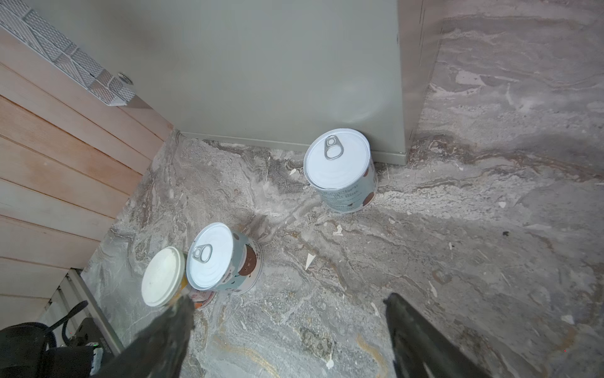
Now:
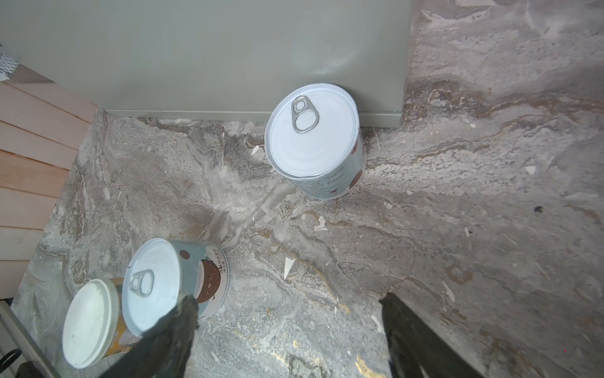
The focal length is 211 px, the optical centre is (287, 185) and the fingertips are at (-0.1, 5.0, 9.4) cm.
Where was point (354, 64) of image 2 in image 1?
[371, 117]
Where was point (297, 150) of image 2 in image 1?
[326, 171]
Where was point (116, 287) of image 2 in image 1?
[183, 254]
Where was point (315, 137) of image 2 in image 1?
[339, 163]
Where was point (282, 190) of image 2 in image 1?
[310, 203]
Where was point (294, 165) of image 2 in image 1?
[323, 181]
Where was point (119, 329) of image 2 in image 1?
[182, 284]
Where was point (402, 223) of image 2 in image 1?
[401, 235]
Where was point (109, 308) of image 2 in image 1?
[179, 266]
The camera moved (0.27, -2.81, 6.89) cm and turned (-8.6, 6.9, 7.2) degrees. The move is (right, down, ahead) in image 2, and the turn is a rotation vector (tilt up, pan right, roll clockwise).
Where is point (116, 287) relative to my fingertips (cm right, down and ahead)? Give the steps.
Same point in image 1: (183, 254)
Lens distortion: small
Without the rotation = (183, 254) rotated by (8.6, -6.9, -7.2) degrees = (163, 238)
Parallax in y = 238 - 287 = -49 px
Pixels from centre = 238 - 185 = 53 px
Depth = (focal length · move down - pixels from centre · move ahead) / parallax = (211 · (-2.81) - 53 · 6.89) / (-49) = (-592.91 - 365.17) / (-49) = -958.08 / (-49) = 19.6 cm
Right of the camera ≈ -15.8 cm
Down from the camera ≈ 8.9 cm
From the fingertips = (right, down, depth) - fingertips = (-15.8, 8.9, 19.6) - (-0.1, 5.0, 9.4) = (-15.7, 3.9, 10.2) cm
Between the fingers? no
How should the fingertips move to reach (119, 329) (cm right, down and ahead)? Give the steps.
Same point in image 1: (182, 284)
Lens distortion: small
Without the rotation = (182, 284) rotated by (8.6, -6.9, -7.2) degrees = (168, 266)
Parallax in y = 266 - 329 = -63 px
Pixels from centre = 266 - 185 = 81 px
Depth = (focal length · move down - pixels from centre · move ahead) / parallax = (211 · (-2.81) - 81 · 6.89) / (-63) = (-592.91 - 558.09) / (-63) = -1151 / (-63) = 18.3 cm
Right of the camera ≈ -14.6 cm
Down from the camera ≈ 11.8 cm
From the fingertips = (right, down, depth) - fingertips = (-14.6, 11.8, 18.3) - (-0.1, 5.0, 9.4) = (-14.5, 6.8, 8.9) cm
Between the fingers? no
